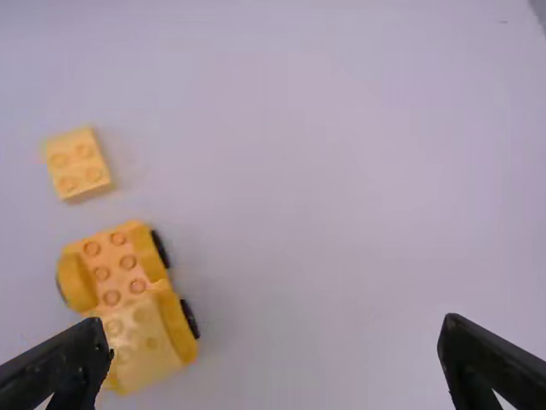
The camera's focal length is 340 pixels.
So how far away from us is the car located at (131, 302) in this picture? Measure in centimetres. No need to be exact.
Around 19 centimetres.

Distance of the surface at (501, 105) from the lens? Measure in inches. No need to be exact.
Around 12 inches.

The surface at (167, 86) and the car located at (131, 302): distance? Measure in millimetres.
Around 153 millimetres.

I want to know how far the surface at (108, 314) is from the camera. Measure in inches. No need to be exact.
Around 7 inches.

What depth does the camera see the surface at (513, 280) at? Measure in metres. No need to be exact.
Around 0.28 metres.

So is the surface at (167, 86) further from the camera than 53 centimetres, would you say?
No.

